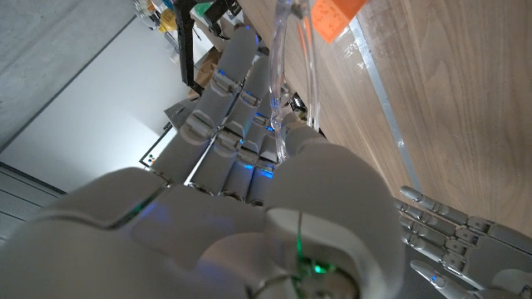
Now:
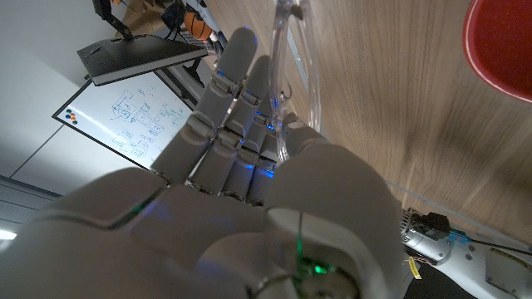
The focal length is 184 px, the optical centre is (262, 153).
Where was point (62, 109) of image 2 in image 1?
[146, 154]
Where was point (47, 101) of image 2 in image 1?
[136, 149]
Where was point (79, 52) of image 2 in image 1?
[166, 112]
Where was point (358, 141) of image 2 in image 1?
[473, 190]
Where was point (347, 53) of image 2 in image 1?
[468, 96]
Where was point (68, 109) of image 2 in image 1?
[150, 154]
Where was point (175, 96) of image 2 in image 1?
hidden
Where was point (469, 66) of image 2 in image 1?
out of view
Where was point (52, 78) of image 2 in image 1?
[141, 130]
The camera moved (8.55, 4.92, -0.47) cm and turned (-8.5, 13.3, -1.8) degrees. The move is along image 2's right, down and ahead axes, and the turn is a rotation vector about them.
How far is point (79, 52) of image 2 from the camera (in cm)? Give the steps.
In image 1: (166, 112)
Lens distortion: small, but non-square pixels can throw off triangulation
Estimated depth ≈ 80.5 cm
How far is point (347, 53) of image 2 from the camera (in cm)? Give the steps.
In image 1: (468, 96)
Lens distortion: small, but non-square pixels can throw off triangulation
Estimated depth ≈ 32.4 cm
